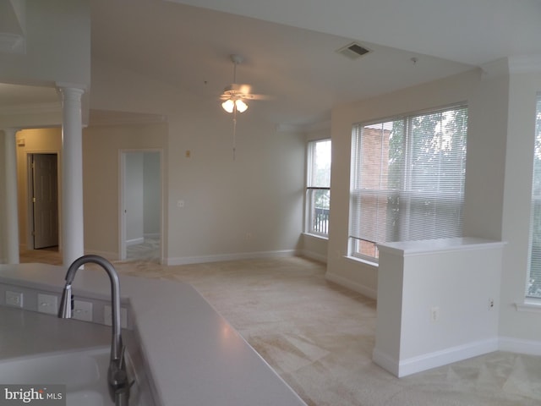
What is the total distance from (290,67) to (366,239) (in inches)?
97.5

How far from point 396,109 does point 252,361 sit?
401 cm

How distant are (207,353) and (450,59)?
3.23 metres

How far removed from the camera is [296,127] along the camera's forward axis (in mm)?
7219

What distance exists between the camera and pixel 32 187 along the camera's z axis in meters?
7.48

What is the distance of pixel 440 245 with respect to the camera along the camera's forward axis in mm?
3012

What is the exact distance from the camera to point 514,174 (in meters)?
3.23

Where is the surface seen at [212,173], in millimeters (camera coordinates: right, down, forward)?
(-1069, -538, 6652)

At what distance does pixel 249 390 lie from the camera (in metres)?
0.87

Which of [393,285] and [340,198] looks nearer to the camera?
[393,285]

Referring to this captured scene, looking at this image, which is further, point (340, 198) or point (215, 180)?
point (215, 180)

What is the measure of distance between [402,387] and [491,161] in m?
2.15

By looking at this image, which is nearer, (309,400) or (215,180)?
(309,400)

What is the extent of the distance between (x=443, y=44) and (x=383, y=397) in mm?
2692

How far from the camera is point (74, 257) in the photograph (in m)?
3.37

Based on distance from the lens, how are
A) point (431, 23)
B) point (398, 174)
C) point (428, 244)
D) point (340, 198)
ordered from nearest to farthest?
point (431, 23), point (428, 244), point (398, 174), point (340, 198)

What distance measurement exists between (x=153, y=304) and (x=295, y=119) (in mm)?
5700

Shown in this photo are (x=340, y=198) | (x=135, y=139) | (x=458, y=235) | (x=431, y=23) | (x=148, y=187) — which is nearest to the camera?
(x=431, y=23)

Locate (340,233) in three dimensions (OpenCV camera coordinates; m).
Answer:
(1.04, 0.45, 5.36)

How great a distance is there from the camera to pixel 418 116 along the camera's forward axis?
4148 millimetres

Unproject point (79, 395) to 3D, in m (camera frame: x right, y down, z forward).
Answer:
(-0.66, 0.67, 1.25)

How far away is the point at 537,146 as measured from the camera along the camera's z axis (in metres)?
3.22

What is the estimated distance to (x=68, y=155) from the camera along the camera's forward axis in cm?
330
